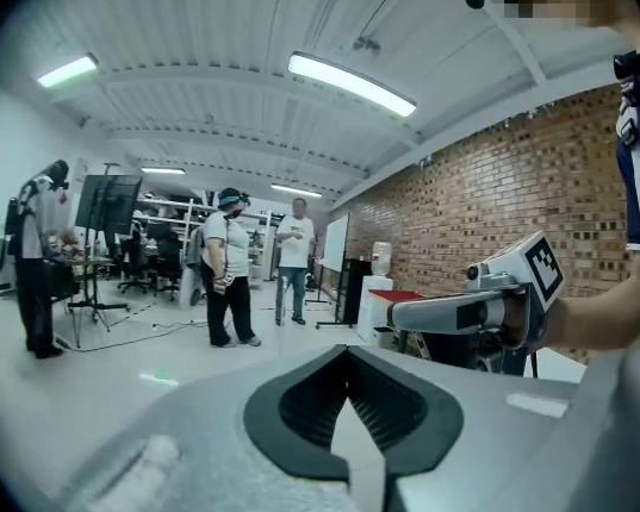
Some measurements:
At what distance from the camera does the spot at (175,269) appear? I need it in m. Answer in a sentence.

From the lens, the spot at (175,269) is about 2.744 m away.

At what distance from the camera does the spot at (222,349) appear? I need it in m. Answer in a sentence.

From the lens, the spot at (222,349) is about 1.517 m away.

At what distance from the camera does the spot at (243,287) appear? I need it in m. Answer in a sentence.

From the lens, the spot at (243,287) is about 1.594 m away.

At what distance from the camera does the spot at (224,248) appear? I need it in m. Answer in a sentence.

From the lens, the spot at (224,248) is about 1.407 m away.

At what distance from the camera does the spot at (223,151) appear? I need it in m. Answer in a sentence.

From the lens, the spot at (223,151) is about 3.202 m away.

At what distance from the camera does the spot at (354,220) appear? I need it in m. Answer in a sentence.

From the lens, the spot at (354,220) is about 3.646 m away.

